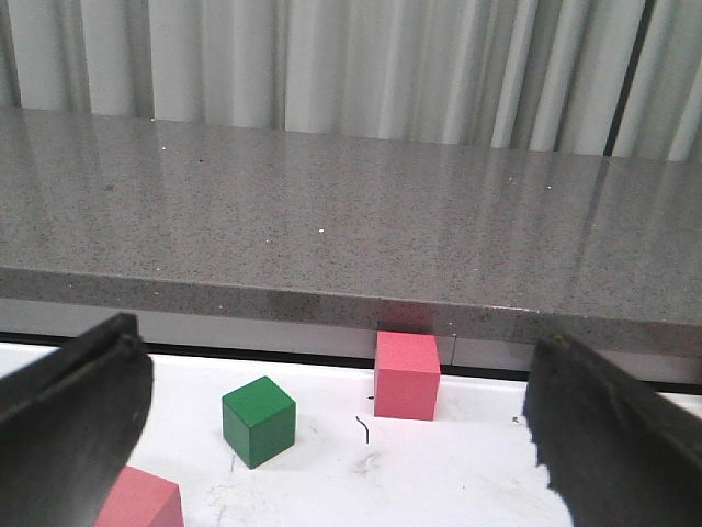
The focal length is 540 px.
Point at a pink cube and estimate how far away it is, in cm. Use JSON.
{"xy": [408, 372], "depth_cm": 50.7}
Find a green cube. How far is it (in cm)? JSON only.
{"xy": [257, 411], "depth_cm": 46.3}
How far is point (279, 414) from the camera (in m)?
0.465
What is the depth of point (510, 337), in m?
0.569
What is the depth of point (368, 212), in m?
0.759
